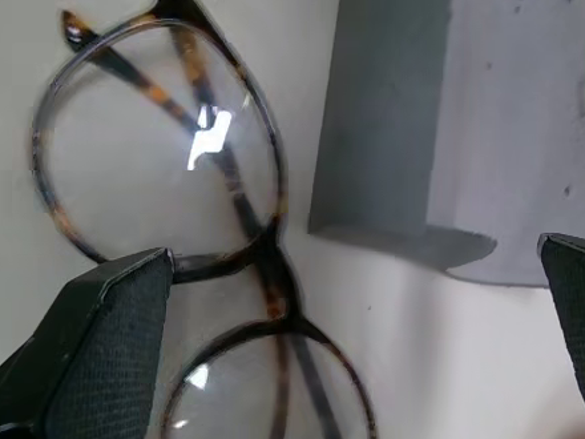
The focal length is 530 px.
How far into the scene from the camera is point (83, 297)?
72 millimetres

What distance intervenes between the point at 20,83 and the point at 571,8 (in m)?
0.198

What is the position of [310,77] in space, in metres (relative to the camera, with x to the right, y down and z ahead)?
(0.005, -0.041, 0.153)

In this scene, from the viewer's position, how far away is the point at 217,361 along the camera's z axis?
0.403ft

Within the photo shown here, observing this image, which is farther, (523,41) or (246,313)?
(523,41)

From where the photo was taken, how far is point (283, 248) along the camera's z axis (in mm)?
138

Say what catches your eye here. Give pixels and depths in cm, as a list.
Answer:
- case (483,89): 20.6 cm
- lenses (170,174): 12.1 cm

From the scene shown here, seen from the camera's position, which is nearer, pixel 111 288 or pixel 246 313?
pixel 111 288

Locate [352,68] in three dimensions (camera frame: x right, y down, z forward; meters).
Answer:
(0.017, -0.041, 0.144)

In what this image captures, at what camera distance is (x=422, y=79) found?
0.134m

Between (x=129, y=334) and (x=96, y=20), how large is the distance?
0.073 m

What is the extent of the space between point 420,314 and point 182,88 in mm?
102

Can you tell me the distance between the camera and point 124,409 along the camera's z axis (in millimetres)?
75

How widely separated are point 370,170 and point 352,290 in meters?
0.040

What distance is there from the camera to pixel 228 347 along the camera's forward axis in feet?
0.410

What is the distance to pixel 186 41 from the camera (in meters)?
0.128

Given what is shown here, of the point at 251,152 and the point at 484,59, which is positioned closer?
the point at 251,152

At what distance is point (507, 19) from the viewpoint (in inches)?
8.33
